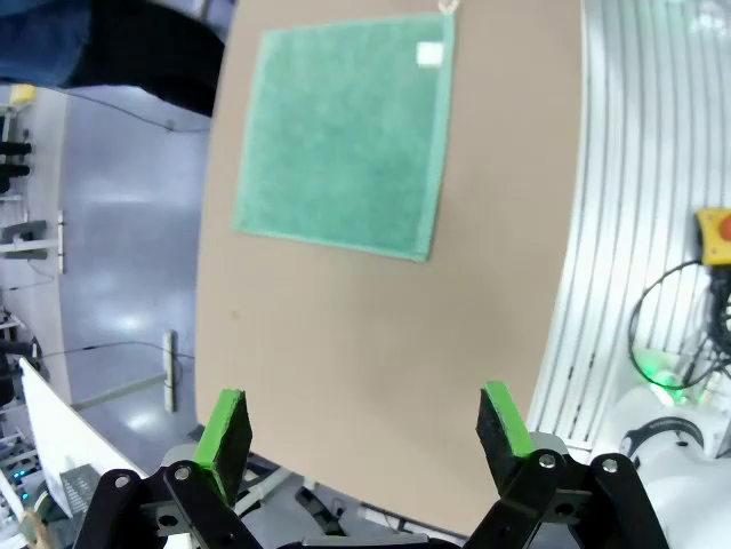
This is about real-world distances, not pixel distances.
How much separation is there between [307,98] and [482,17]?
287 mm

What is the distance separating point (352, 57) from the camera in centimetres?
55.3

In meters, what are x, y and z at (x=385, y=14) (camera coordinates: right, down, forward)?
(0.032, -0.394, 0.523)

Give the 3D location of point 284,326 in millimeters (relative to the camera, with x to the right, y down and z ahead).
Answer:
(-126, 71, 653)

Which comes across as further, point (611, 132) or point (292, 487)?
point (292, 487)

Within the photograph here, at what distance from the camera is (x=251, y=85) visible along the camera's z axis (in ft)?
2.095

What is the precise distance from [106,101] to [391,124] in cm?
266.6

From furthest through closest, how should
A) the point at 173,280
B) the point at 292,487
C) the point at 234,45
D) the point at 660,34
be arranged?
the point at 173,280, the point at 292,487, the point at 234,45, the point at 660,34

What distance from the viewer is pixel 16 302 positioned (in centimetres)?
312.6

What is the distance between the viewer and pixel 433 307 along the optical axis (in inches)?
21.43

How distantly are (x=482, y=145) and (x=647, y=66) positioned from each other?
1.114ft

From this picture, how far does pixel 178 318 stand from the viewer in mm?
2063

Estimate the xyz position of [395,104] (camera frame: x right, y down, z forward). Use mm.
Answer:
(44, -243, 533)

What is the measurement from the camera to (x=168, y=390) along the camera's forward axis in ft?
6.879

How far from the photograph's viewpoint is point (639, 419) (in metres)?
0.468

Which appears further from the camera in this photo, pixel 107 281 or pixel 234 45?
pixel 107 281

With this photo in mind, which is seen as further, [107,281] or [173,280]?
[107,281]

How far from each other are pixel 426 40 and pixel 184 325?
1.941 meters

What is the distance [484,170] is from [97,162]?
9.010ft

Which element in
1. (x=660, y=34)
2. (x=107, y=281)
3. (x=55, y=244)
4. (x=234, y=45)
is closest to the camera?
(x=660, y=34)

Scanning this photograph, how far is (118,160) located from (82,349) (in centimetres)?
146.0

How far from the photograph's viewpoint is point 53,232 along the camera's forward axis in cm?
265.2

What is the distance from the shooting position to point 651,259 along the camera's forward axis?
1.713 ft
